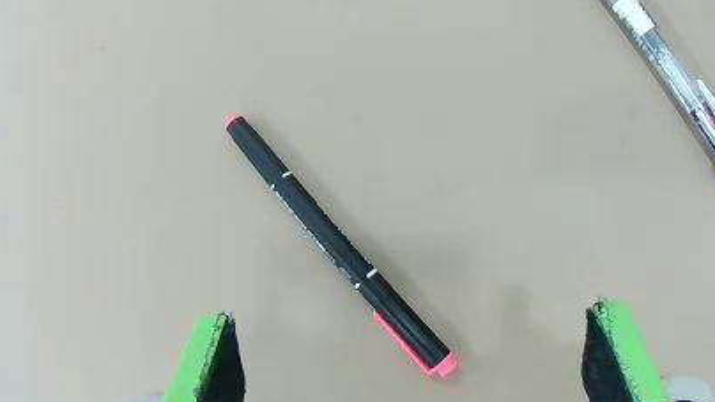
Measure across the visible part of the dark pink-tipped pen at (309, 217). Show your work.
Actual span ≈ 13.2 cm
Endpoints: (226, 123), (448, 373)
Span in the image = √((448 - 226)² + (373 - 123)²) = 334 px
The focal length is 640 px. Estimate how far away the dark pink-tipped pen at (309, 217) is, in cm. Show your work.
Depth = focal length × actual span / span in the image = 640 × 13.2 / 334 = 25.3 cm
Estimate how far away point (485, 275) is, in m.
0.24
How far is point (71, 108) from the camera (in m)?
0.28
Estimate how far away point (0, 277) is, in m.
0.28
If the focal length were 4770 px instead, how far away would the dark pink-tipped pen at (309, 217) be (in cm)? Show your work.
Depth = focal length × actual span / span in the image = 4770 × 13.2 / 334 = 188.5 cm
